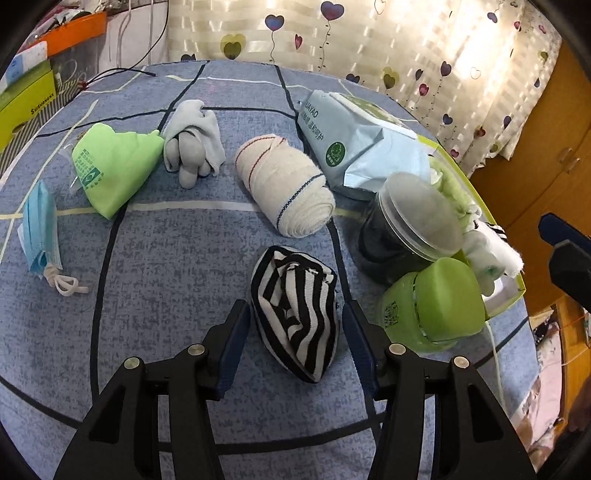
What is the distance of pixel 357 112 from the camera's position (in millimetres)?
166

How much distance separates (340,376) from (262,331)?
5.6 centimetres

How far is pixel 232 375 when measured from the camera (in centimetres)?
7.7

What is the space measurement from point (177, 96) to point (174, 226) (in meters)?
0.237

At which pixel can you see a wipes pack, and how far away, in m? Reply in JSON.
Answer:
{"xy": [355, 140], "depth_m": 0.169}

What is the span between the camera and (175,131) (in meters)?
0.135

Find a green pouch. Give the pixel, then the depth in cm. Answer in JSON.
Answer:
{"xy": [111, 166], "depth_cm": 13.5}

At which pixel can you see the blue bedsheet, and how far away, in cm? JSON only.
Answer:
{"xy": [166, 259], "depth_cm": 12.7}

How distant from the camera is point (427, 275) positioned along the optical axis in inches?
4.20

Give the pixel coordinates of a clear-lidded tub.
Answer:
(410,229)

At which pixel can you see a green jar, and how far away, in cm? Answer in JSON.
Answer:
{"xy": [436, 307], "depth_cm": 9.4}

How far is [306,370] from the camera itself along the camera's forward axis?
10.0cm

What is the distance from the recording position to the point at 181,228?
0.141m

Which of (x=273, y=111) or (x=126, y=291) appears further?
(x=273, y=111)

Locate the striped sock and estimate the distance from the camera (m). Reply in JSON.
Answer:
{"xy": [296, 314], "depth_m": 0.108}

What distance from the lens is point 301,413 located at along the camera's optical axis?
0.330ft

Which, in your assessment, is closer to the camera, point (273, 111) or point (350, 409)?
point (350, 409)

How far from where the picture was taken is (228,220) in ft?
0.507

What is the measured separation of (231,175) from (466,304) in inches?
7.56

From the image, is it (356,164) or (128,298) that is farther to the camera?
(356,164)

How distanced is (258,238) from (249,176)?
43mm

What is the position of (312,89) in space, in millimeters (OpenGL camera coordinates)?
(35, 303, -359)

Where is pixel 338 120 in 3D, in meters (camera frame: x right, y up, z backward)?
(0.041, 0.117, -0.184)
